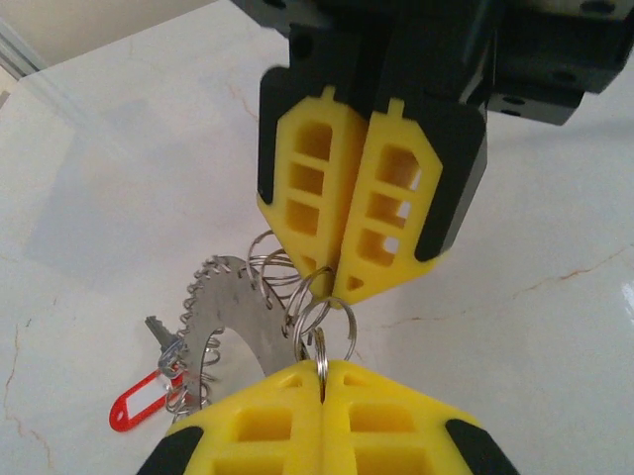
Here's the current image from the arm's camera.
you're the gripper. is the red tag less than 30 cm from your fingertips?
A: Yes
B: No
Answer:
A
